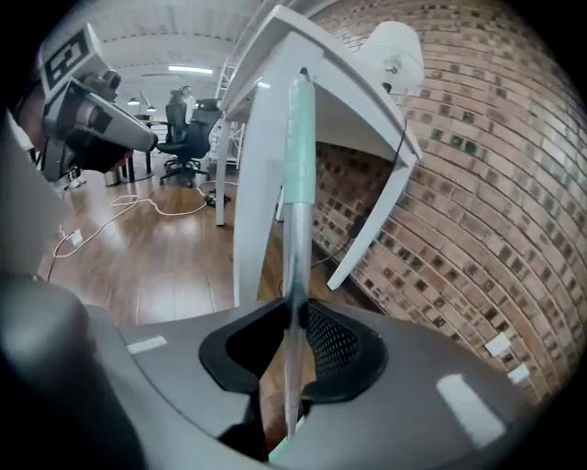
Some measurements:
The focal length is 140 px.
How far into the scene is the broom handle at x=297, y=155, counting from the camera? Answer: 9.4 centimetres
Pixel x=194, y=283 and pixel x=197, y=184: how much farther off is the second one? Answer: 89.6 centimetres
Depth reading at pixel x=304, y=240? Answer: 9.9 centimetres
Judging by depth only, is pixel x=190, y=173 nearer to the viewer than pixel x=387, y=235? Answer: no
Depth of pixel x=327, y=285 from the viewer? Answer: 74.7 centimetres
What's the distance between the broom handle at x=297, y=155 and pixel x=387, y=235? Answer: 61.7 centimetres
